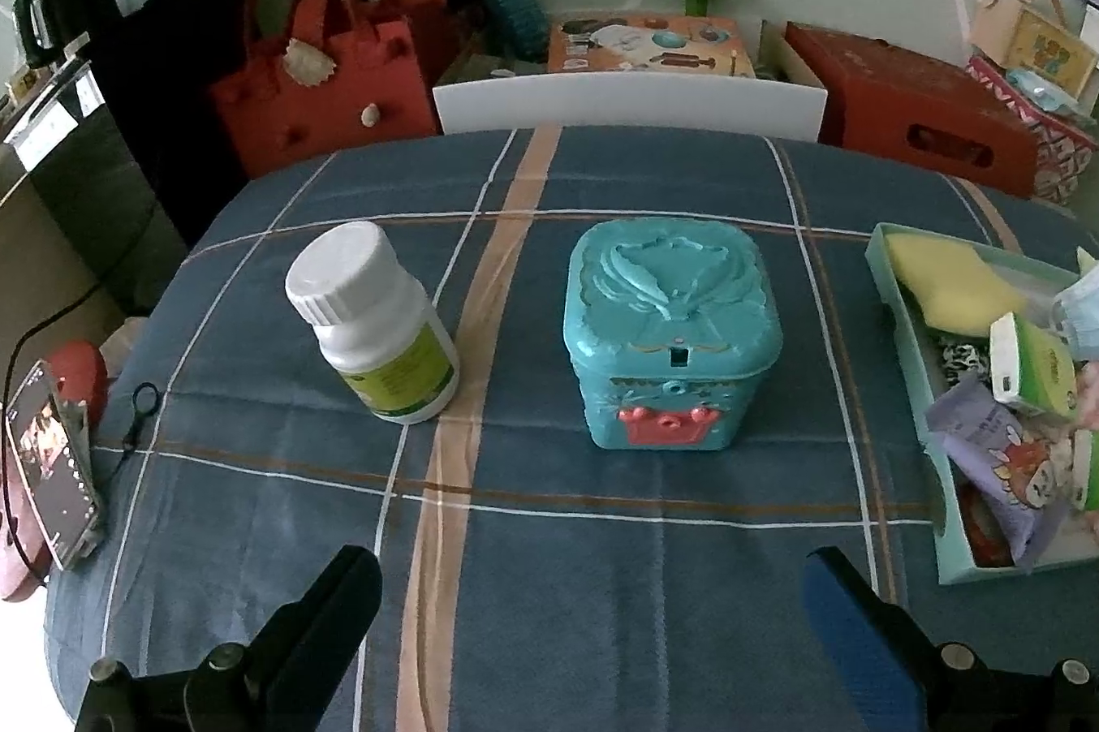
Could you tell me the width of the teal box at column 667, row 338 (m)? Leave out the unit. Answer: 0.080
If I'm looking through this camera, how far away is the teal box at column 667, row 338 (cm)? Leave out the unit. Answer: 16.9
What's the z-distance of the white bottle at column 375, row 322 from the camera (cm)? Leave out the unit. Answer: 19.6
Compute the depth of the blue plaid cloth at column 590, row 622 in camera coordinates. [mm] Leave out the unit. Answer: 195
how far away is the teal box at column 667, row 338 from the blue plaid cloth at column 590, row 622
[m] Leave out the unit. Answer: 0.119
